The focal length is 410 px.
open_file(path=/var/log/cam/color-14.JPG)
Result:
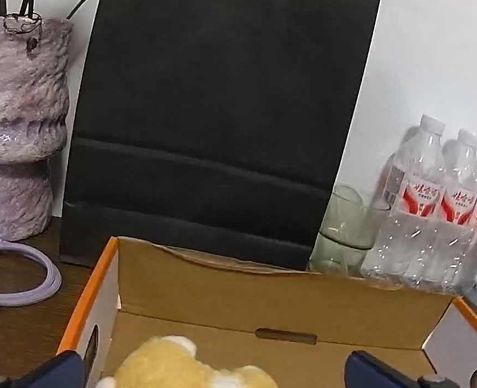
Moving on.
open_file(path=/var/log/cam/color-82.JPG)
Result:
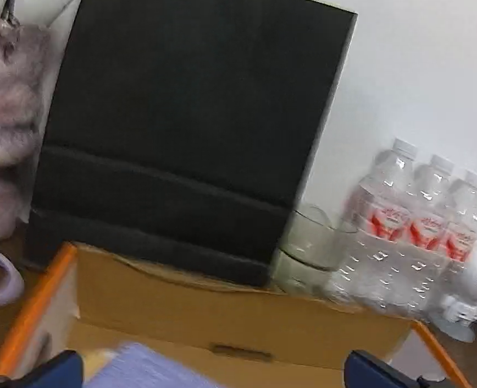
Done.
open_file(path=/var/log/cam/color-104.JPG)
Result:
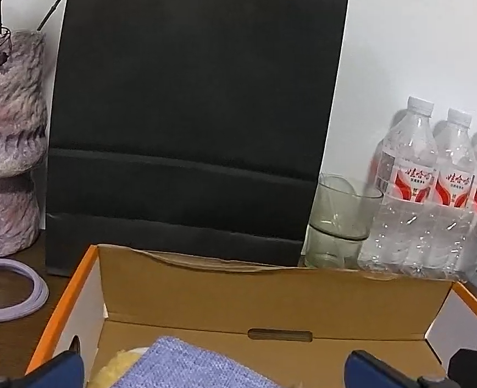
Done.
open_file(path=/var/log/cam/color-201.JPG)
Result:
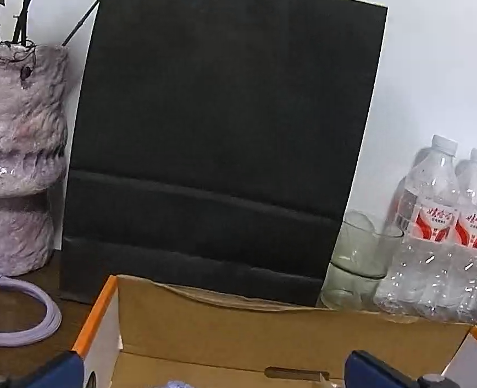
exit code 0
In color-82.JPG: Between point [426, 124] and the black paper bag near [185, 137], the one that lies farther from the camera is point [426, 124].
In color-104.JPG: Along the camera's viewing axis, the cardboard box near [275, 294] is 33.4 cm out.
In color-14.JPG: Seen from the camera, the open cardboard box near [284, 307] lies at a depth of 34.9 cm.
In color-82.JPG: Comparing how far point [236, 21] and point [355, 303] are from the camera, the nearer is point [236, 21].
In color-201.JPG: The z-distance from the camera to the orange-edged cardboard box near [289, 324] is 31.6 cm.
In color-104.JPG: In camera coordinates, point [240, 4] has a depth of 34.6 cm.
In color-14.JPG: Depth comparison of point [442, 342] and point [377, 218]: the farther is point [377, 218].
